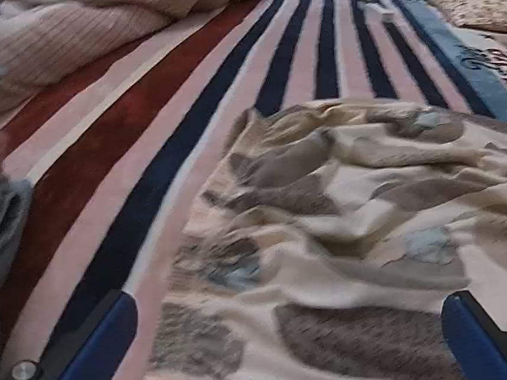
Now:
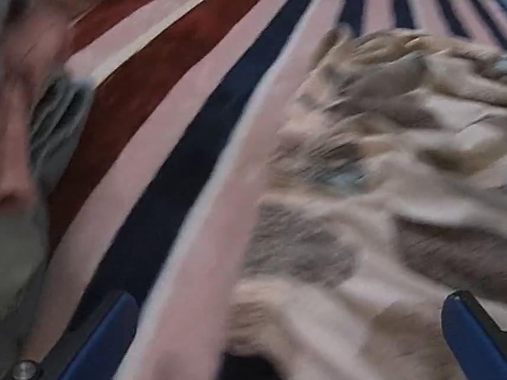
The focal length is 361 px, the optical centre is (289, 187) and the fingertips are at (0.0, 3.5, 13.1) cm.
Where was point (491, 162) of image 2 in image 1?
[388, 234]
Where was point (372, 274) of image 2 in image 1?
[259, 365]
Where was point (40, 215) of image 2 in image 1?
out of view
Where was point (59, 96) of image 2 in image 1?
out of view
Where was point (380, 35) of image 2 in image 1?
[294, 110]
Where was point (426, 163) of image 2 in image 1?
[318, 250]
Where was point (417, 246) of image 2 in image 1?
[307, 332]
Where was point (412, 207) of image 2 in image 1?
[304, 294]
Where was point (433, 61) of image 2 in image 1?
[341, 133]
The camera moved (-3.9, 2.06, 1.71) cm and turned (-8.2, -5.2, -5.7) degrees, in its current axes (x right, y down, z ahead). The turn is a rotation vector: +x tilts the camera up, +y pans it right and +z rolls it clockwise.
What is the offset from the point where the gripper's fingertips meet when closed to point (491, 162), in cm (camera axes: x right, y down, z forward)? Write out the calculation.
In image 1: (388, 234)
Lens distortion: too large to triangulate
Depth ≈ 19.2 cm
Right of the camera ≈ 12.1 cm
Down from the camera ≈ -1.5 cm
Offset = (right, down, depth) − fingertips = (12.1, -1.5, 19.2) − (0.0, 3.5, 13.1) = (12.1, -5.0, 6.1) cm
Is that point where the fingertips would close? no
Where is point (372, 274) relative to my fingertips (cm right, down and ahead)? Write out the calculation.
In image 1: (259, 365)
Lens distortion: too large to triangulate
Depth ≈ 13.6 cm
Right of the camera = (x − centre x) × depth / focal length = (372 − 289) × 13.6 / 361 = 3.1 cm
Down from the camera = (y − centre y) × depth / focal length = (274 − 187) × 13.6 / 361 = 3.3 cm
Offset = (right, down, depth) − fingertips = (3.1, 3.3, 13.6) − (0.0, 3.5, 13.1) = (3.1, -0.2, 0.5) cm
Is that point where the fingertips would close? maybe
